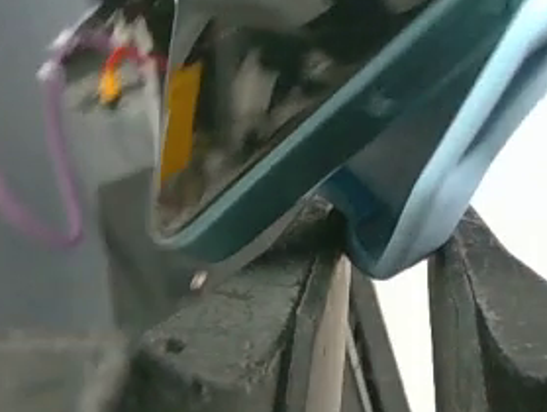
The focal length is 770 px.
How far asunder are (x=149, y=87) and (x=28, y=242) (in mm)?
127

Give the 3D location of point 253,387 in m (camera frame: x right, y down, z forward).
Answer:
(-0.001, 0.013, 0.059)

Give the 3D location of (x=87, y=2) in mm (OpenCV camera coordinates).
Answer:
(-137, -152, 591)

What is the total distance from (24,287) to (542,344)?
1.606ft

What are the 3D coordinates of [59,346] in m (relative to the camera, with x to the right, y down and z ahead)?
(-0.009, 0.006, 0.037)

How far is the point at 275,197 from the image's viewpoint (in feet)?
0.378

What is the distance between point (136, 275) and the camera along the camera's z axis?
50.3cm

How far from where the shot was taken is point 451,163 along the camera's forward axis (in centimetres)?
9.6

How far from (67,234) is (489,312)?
471 millimetres

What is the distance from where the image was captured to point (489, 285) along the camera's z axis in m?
0.093

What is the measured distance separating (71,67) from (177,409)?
55.3 centimetres

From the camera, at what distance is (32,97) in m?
0.577

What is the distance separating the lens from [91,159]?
54.5 cm

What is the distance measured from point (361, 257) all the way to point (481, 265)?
0.067 feet

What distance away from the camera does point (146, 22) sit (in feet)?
1.677

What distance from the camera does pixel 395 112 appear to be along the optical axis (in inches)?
3.86

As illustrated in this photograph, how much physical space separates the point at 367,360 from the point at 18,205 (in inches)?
10.24

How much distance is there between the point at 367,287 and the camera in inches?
17.82
